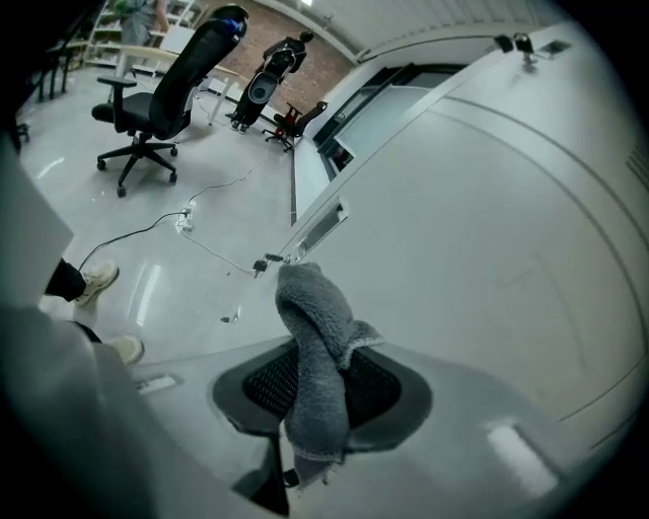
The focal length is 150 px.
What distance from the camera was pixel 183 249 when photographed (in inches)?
25.17

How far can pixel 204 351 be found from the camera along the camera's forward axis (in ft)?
1.634

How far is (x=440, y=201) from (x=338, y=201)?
11.5 cm

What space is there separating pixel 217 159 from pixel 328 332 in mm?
1781

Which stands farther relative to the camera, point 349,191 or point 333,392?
point 349,191

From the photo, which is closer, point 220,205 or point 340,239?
point 340,239

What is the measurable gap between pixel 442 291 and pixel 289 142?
133.00 inches

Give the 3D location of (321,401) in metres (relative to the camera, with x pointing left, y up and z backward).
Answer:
(0.002, -0.081, -0.069)

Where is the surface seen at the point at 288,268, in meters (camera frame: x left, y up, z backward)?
(0.024, -0.006, -0.100)

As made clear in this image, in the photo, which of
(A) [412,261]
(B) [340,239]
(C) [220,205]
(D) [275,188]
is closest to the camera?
(A) [412,261]

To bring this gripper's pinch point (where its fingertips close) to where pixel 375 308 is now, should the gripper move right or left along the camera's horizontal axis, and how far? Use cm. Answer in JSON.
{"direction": "right", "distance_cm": 4.1}

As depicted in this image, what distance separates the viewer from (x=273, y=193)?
143.0cm

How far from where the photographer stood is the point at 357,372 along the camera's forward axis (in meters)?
0.070

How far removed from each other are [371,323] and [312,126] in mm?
3608

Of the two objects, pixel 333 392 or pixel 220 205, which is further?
pixel 220 205

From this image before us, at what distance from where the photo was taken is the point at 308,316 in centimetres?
8.6

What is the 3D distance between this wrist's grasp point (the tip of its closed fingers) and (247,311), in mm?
323

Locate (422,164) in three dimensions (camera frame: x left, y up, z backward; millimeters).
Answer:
(-78, 76, -99)

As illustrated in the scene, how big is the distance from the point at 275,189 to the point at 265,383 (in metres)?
1.716

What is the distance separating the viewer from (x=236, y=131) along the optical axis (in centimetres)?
163.4

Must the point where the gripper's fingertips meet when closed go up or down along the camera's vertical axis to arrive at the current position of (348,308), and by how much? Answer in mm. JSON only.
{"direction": "up", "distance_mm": 21}

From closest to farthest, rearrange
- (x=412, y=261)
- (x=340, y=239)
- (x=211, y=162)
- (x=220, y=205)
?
(x=412, y=261) < (x=340, y=239) < (x=220, y=205) < (x=211, y=162)

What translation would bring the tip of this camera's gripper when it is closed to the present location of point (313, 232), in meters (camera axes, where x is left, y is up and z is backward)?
(0.008, 0.089, -0.092)

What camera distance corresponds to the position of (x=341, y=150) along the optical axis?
2.215 m

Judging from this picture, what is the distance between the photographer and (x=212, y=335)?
55.8 cm

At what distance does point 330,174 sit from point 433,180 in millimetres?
2012

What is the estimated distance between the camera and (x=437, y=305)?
0.069 meters
